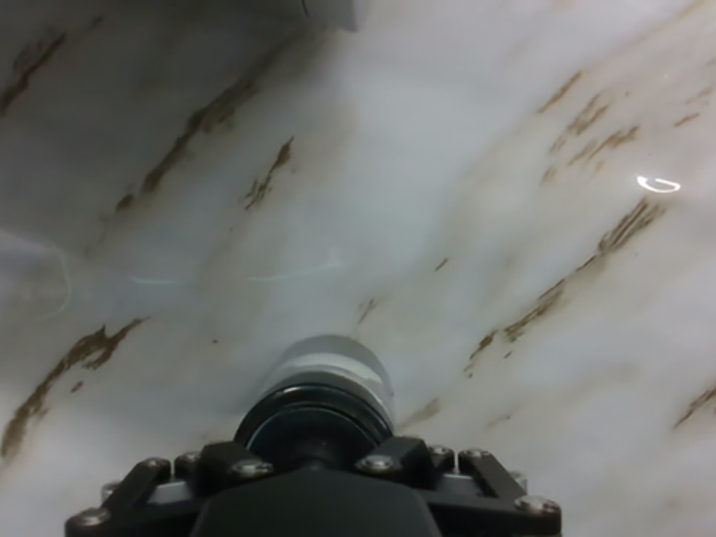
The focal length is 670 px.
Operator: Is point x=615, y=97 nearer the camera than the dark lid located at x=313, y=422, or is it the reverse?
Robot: The dark lid located at x=313, y=422, by the look of it.
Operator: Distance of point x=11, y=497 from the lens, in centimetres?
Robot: 36.4 centimetres, roughly.
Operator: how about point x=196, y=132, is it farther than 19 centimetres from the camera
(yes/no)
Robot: yes
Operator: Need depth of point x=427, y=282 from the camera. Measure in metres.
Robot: It's about 0.355 metres away.
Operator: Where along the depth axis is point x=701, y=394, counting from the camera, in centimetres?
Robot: Around 35.4 centimetres.
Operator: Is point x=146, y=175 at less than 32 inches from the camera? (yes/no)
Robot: yes
